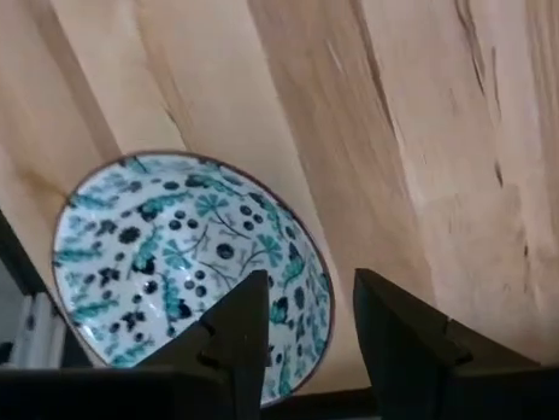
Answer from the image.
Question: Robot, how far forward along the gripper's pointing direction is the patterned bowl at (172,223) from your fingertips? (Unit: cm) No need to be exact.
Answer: The patterned bowl at (172,223): 10 centimeters.

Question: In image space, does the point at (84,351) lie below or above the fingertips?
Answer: In the image, the point at (84,351) is below the fingertips.

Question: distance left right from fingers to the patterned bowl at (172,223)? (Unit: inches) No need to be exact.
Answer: Probably 3 inches left.

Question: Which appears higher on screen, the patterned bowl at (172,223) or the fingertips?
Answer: The patterned bowl at (172,223) is higher in the picture.

